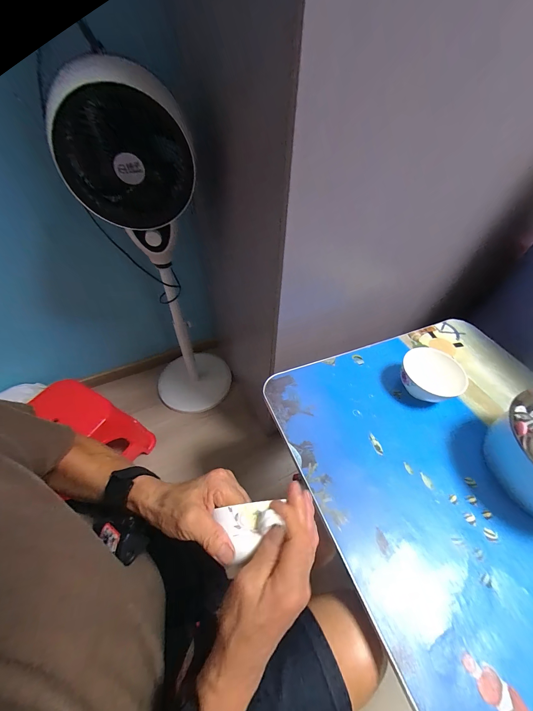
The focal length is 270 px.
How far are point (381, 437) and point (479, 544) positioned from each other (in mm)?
194

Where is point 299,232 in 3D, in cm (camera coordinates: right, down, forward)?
(6.8, -25.5, 57.2)

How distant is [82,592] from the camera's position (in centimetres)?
24.3

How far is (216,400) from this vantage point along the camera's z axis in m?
1.102

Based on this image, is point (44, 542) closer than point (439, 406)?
Yes

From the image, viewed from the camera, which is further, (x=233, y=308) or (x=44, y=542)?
(x=233, y=308)

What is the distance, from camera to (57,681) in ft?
0.653

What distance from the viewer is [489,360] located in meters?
0.651

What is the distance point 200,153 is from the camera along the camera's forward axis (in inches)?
26.81

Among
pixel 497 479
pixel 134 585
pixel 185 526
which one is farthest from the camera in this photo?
pixel 497 479

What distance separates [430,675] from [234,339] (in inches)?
39.90

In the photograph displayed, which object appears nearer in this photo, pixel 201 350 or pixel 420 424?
pixel 420 424

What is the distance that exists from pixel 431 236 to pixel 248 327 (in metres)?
0.688

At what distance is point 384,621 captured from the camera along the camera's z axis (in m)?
0.345

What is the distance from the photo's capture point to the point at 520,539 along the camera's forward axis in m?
0.416

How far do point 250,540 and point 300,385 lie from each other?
1.121ft

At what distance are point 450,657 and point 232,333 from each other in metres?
1.002

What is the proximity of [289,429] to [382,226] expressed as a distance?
47.1cm

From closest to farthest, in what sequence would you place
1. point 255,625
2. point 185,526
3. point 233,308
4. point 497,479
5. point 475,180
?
point 255,625 < point 185,526 < point 497,479 < point 475,180 < point 233,308

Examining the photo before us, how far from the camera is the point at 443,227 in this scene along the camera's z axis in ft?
2.012

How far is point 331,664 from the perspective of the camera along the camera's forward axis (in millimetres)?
346

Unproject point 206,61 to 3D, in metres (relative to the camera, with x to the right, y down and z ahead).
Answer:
(-0.069, -0.341, 0.319)

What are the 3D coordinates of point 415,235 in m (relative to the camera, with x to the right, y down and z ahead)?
(0.335, -0.270, 0.618)
